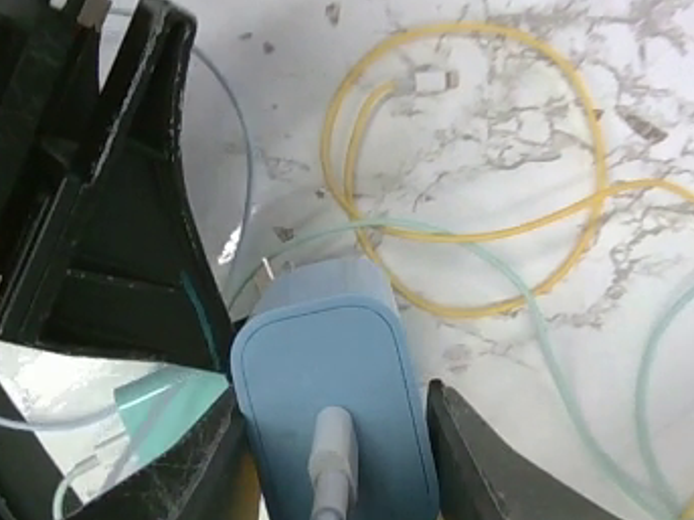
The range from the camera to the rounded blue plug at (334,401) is 12.1 cm.
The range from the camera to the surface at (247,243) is 35.2 cm.
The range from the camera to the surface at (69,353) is 23.7 cm.
